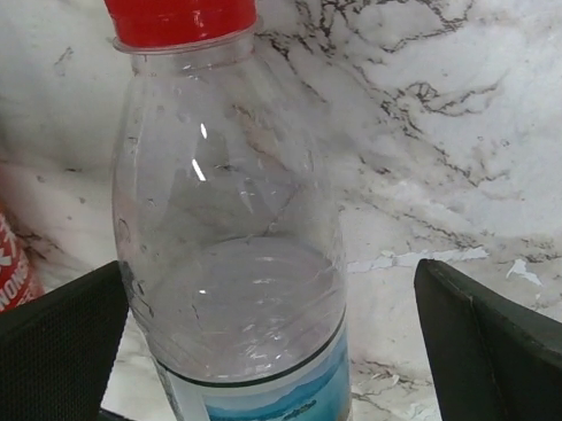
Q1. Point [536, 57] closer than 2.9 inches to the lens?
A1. Nope.

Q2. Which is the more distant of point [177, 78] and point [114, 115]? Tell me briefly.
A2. The more distant is point [114, 115].

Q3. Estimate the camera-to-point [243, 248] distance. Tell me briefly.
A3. Maybe 4.7 inches.

